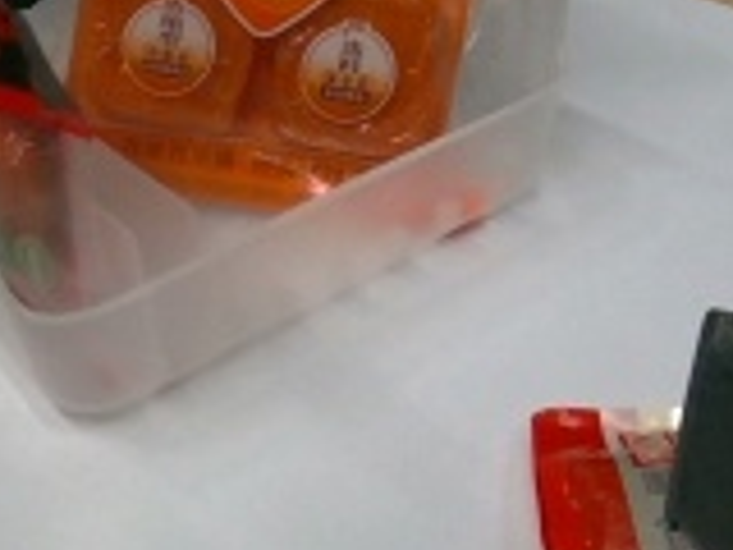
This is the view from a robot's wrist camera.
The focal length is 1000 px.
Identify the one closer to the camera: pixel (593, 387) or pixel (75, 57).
pixel (593, 387)

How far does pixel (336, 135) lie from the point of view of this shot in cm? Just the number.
38.6

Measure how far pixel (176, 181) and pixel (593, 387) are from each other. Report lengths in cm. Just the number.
17.7

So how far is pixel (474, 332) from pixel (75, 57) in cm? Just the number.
18.3

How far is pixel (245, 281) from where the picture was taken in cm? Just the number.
31.5

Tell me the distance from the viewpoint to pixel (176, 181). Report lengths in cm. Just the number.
39.4

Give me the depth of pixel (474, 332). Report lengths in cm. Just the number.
34.6

